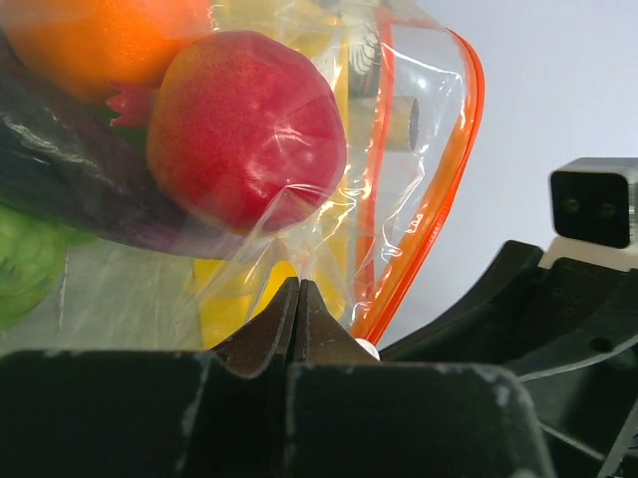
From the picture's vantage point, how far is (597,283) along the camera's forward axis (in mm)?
185

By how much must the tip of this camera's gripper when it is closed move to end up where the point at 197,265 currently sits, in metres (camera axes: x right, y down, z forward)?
(-0.100, 0.003, 0.195)

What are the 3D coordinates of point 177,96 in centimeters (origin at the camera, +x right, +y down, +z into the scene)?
(-4.9, -5.1, 13.6)

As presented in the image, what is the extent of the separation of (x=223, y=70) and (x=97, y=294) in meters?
0.196

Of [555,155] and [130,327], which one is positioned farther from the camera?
[555,155]

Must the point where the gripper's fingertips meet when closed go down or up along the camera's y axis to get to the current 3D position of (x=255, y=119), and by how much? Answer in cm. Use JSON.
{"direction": "up", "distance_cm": 6.0}

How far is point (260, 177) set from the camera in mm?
137

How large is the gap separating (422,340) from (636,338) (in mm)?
79

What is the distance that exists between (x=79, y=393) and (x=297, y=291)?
9.7 centimetres

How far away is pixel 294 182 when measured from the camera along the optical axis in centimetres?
14.4

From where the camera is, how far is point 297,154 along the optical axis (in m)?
0.144

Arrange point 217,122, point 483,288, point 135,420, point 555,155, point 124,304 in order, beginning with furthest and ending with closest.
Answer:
point 555,155 > point 124,304 > point 483,288 > point 217,122 > point 135,420

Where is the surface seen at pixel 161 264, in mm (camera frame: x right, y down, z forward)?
(-125, 18, 312)

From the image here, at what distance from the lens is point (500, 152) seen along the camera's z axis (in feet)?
2.414

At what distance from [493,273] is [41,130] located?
0.696ft

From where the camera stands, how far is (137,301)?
0.293 metres

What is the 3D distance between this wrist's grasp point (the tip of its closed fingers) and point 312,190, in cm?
3.7

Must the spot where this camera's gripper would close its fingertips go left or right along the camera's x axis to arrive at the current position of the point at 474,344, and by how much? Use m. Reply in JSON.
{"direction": "right", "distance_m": 0.082}

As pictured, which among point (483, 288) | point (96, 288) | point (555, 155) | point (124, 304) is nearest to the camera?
point (483, 288)

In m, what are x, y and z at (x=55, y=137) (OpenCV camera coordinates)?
(-0.093, -0.037, 0.137)

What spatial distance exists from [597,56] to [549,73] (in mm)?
74

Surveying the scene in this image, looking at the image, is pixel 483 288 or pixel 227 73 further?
pixel 483 288

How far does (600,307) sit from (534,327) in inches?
1.51

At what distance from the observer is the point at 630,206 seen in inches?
7.44

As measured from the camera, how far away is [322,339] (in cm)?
8.7

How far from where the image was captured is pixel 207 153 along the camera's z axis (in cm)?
13.3

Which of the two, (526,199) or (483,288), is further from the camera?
(526,199)
